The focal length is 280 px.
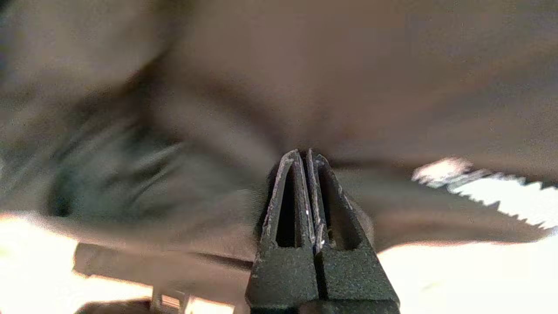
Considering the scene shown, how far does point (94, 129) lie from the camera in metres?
0.156

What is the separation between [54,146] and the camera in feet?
0.518

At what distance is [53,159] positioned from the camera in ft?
0.524

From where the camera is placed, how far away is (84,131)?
0.510 ft

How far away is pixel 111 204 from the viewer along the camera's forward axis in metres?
0.165

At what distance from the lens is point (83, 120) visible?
0.505ft

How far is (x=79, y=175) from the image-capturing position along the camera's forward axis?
0.531 ft
